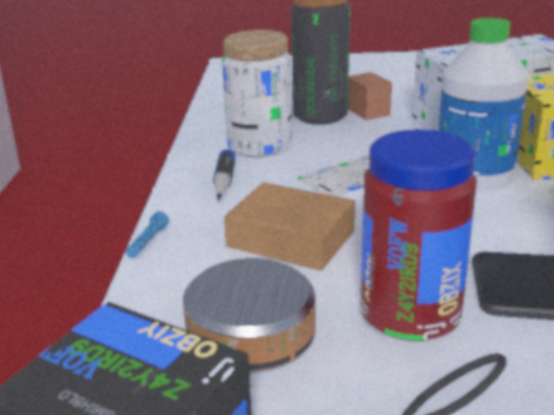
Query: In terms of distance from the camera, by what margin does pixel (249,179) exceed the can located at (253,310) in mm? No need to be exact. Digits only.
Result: 245
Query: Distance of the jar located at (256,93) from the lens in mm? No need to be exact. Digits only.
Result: 691
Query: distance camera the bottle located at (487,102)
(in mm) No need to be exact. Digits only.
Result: 613
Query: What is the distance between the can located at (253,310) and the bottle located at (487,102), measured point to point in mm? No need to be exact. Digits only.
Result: 293
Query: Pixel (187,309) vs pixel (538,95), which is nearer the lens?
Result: pixel (187,309)
